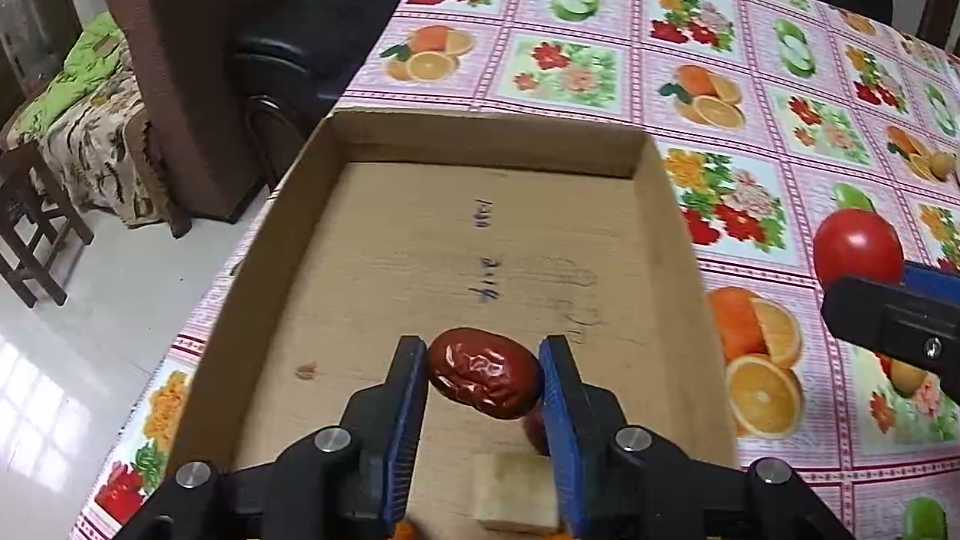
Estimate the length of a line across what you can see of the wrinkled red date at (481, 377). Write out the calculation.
Physical size: about 1.9 cm
Endpoints: (470, 405), (500, 335)
Apparent size = sqrt((500 - 470)^2 + (405 - 335)^2) = 76 px
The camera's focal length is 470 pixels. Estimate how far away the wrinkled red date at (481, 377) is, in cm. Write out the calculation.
Depth = focal length * physical size / apparent size = 470 * 1.9 / 76 = 11.8 cm
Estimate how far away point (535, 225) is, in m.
0.266
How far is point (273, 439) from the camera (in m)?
0.178
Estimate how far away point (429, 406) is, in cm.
19.2
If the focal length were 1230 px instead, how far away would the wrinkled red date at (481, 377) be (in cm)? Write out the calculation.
Depth = focal length * physical size / apparent size = 1230 * 1.9 / 76 = 30.8 cm
